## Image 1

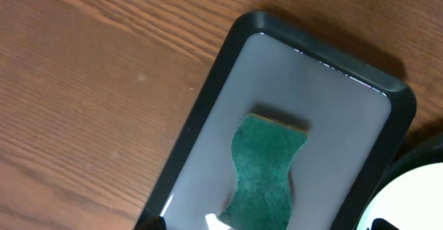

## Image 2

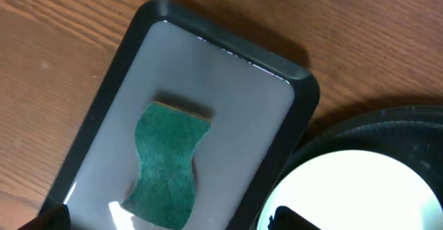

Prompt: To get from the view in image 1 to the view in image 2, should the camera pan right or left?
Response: right

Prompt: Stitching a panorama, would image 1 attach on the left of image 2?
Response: yes

